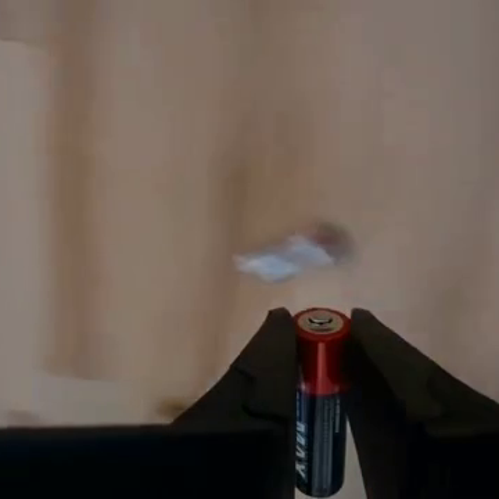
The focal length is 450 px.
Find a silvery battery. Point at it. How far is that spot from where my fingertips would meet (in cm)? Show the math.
Where the fingertips would meet: at (317, 332), depth: about 11.0 cm
Silvery battery: at (315, 247), depth: about 22.9 cm
Ahead = object depth - fingertip depth = 22.9 - 11.0 = 11.9 cm
Right of the fingertips: about 1.0 cm
Down from the fingertips: about -2.2 cm
Distance = sqrt(ahead^2 + right^2 + down^2) = sqrt(11.9^2 + 1.0^2 + (-2.2)^2) = 12.1 cm
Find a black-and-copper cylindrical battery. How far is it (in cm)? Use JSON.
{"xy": [323, 325], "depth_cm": 9.4}
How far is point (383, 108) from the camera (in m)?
0.21
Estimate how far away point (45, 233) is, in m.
0.23
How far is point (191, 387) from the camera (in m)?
0.26
